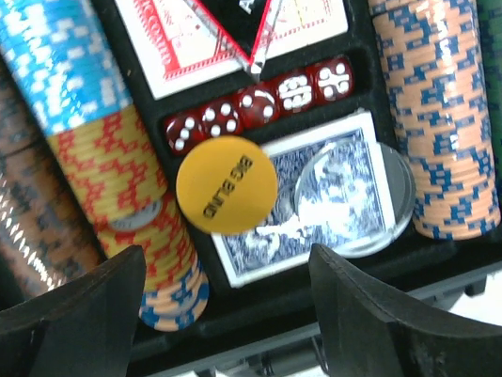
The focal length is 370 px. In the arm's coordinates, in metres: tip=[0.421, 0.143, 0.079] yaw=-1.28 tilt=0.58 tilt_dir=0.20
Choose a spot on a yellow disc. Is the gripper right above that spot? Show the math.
Yellow disc: pixel (226, 178)
Going straight down, the gripper lands at: (225, 226)
Gap right in the image: about 0.001 m
Gap up in the image: about 0.024 m
Image right, in the arm's axes = (cos(yaw), sin(yaw)) = (cos(-1.28), sin(-1.28)) = (0.287, -0.958)
Image up, in the arm's axes = (-sin(yaw), cos(yaw)) = (0.958, 0.287)
Move = gap right * image right + gap up * image up = 0.001 * (0.287, -0.958) + 0.024 * (0.958, 0.287) = (0.023, 0.006) m
Goal = tip + move = (0.421, 0.143) + (0.023, 0.006) = (0.444, 0.149) m
Distance to move = sqrt(0.023^2 + 0.006^2) = 0.024 m
Lined up (within 0.02 m)? 0.024 >= 0.02, so no
